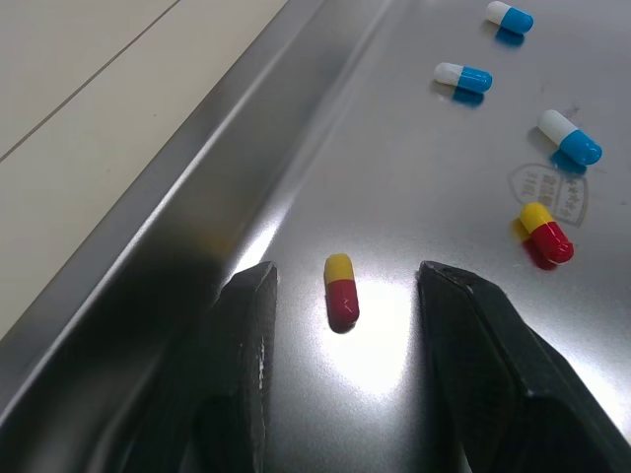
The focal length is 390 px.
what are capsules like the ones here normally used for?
Holding a dose of medicine
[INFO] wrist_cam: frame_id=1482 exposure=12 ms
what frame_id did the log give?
1482
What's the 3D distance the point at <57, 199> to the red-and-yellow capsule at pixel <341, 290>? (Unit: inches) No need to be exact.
Approximately 3 inches
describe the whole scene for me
Several two-tone capsules, some red and yellow and others blue and white, are spread over a reflective metal surface. Two dark gripper fingers reach in from the bottom, with one capsule between them in view. A raised metal edge runs along the left, with a pale cream surface beyond it.
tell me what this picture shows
A close-up of two-tone capsules scattered on a shiny metal surface, with dark gripper fingers at the bottom edge.
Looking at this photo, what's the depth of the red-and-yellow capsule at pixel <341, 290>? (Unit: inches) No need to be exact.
Approximately 4 inches
